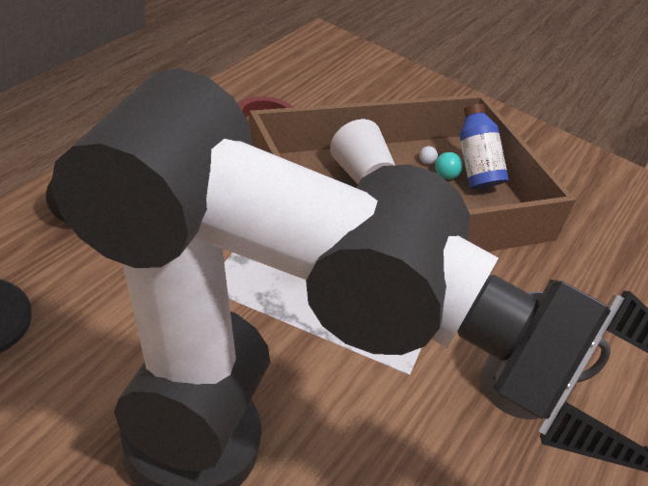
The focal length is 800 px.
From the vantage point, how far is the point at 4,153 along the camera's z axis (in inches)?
83.48

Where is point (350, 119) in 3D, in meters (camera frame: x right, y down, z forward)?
(0.039, -0.181, 1.162)

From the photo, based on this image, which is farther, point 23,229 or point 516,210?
point 516,210

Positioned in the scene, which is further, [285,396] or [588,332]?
[285,396]

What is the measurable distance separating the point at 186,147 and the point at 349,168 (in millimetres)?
583

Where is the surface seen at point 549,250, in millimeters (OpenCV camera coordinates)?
(313, 10, 1099)

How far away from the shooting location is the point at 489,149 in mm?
1125

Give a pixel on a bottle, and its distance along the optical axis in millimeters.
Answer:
(482, 149), 1125 millimeters

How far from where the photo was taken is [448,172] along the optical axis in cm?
115.4

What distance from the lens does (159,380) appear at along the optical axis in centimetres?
66.2

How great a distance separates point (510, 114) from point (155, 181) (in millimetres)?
966

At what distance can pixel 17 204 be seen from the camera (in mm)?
995

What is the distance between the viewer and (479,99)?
1230mm

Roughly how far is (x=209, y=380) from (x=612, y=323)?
12.79 inches

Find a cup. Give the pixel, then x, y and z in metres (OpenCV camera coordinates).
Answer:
(360, 148), at (0.049, -0.128, 1.085)

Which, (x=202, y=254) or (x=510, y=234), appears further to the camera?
(x=510, y=234)

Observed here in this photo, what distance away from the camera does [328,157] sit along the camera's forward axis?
1170 mm

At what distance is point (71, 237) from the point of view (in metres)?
0.97

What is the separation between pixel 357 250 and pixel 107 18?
224.6 centimetres

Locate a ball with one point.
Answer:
[428, 155]
